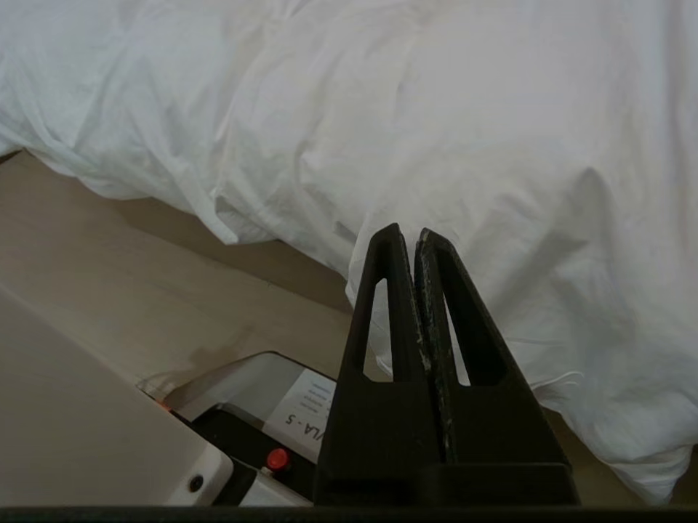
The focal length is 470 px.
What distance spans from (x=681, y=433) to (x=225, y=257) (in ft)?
3.51

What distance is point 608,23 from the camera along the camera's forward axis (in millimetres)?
322

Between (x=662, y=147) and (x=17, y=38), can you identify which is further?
(x=17, y=38)

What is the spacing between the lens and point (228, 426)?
66.9 cm

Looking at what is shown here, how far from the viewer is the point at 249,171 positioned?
546 millimetres

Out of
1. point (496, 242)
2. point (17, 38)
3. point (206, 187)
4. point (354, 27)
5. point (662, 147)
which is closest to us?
point (662, 147)

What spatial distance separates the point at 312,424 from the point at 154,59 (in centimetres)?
51.7

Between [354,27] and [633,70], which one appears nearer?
[633,70]

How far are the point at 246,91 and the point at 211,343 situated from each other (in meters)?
0.68

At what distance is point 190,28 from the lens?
61.2cm

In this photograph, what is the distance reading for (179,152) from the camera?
622 millimetres

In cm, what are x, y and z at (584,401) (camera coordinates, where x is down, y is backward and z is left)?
(11.3, -36.4, -18.9)

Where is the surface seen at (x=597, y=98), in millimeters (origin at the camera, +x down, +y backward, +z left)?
(-108, -301, -165)

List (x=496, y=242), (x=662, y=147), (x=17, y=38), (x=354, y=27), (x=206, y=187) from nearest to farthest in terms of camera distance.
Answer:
1. (x=662, y=147)
2. (x=496, y=242)
3. (x=354, y=27)
4. (x=206, y=187)
5. (x=17, y=38)

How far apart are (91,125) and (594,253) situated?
2.256 ft

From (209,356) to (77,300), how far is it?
49.4 cm

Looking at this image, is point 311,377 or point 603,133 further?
point 311,377

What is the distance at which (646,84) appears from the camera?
29.5 centimetres

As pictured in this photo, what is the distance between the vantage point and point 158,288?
1.23 metres

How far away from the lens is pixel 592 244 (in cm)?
30.7

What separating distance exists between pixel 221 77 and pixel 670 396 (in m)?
0.55

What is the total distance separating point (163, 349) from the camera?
1115 millimetres

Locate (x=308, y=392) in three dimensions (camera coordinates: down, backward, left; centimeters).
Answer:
(18.0, -64.9, 5.5)
